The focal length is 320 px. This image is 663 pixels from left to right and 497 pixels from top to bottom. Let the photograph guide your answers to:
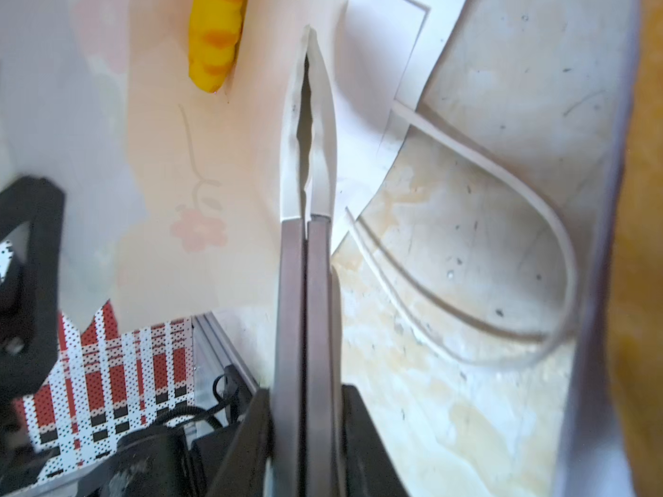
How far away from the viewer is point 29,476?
0.119 metres

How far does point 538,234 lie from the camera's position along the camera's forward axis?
113mm

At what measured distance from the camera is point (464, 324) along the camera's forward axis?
0.139 meters

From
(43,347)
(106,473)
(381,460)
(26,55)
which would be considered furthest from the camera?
(106,473)

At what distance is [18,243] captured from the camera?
0.117 metres

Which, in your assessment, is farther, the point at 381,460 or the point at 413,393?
the point at 413,393

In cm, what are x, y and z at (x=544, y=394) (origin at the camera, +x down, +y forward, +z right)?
(4.6, 11.9, 7.1)

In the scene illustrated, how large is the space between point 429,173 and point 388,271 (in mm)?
52

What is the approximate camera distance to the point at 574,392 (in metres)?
0.109

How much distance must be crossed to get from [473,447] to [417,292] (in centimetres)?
6.2

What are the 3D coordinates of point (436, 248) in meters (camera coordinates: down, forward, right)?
(-0.001, 0.145, 0.045)

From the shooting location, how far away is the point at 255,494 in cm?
6.3

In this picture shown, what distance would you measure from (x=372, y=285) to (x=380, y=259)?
16 mm

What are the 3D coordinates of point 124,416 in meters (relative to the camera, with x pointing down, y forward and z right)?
(0.283, 0.552, -0.374)

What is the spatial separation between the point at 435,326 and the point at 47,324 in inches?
6.77

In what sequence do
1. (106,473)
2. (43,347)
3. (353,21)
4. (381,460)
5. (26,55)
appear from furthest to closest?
(106,473) > (353,21) > (43,347) > (26,55) > (381,460)

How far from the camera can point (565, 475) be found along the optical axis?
11.4 centimetres

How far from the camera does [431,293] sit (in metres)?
0.150

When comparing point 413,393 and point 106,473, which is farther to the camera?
point 106,473

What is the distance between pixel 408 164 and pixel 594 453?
0.371 feet

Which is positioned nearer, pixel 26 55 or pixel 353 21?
pixel 26 55

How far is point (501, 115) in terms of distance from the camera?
0.115m

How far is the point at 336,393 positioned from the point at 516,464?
91 mm
